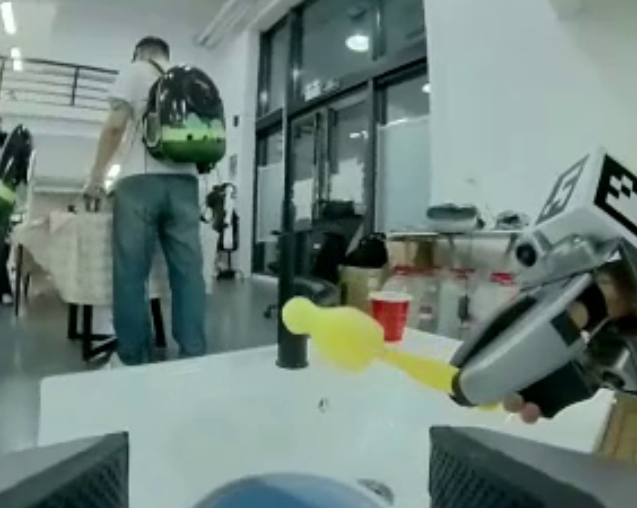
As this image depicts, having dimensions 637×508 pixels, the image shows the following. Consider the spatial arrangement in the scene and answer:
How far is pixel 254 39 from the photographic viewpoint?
17.194 ft

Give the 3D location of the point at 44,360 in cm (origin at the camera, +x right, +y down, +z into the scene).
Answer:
(-151.0, 57.9, 149.3)

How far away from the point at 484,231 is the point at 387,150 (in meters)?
1.960

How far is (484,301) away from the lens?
5.868ft

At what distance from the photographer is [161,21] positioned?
15.974 ft

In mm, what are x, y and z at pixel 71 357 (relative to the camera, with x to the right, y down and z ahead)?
(-1366, 570, 1562)

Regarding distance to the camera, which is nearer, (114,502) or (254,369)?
(114,502)

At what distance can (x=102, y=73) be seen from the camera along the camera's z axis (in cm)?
439.1

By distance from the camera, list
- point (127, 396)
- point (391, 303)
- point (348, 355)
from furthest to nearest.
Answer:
point (391, 303), point (127, 396), point (348, 355)

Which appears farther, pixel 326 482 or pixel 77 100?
pixel 77 100

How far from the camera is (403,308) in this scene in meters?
0.583

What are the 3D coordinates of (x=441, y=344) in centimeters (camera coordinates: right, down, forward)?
(21.9, 15.8, 57.9)

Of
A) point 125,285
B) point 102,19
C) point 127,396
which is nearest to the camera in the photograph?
point 127,396

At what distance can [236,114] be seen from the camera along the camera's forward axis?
5451mm

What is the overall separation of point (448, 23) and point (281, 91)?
2.974m

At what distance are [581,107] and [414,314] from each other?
1856mm

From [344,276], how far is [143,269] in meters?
1.784

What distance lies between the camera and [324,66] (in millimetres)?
4321

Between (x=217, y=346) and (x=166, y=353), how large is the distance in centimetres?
41.7

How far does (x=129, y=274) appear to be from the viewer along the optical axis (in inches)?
43.68

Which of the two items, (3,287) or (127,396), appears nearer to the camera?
(127,396)

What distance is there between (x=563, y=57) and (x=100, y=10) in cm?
607.3

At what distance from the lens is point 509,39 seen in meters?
2.277
